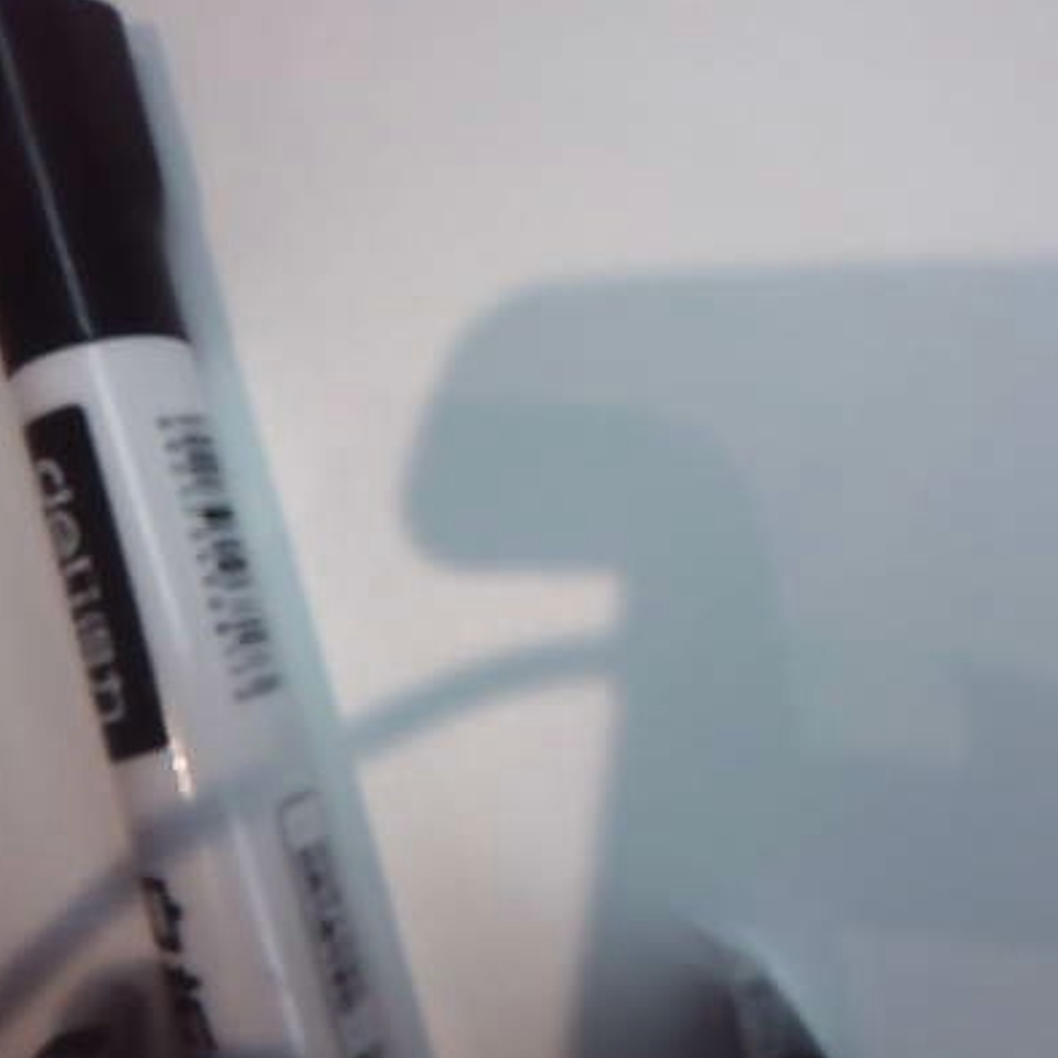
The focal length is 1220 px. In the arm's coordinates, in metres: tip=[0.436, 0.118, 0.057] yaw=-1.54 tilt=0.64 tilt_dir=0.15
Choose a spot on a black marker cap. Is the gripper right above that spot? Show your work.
Black marker cap: pixel (30, 68)
Spot straight below the gripper: (460, 976)
Offset right in the image ≈ -0.034 m
Offset up in the image ≈ 0.073 m
Image right, in the arm's axes = (cos(yaw), sin(yaw)) = (cos(-1.54), sin(-1.54)) = (0.031, -1.000)
Image up, in the arm's axes = (-sin(yaw), cos(yaw)) = (1.000, 0.031)
Move = offset right × image right + offset up × image up = -0.034 × (0.031, -1.000) + 0.073 × (1.000, 0.031) = (0.072, 0.036) m
Goal = tip + move = (0.436, 0.118) + (0.072, 0.036) = (0.508, 0.154) m
Length of the move = √(0.072² + 0.036²) = 0.080 m
Lined up (within 0.02 m)? 0.080 ≥ 0.02, so no
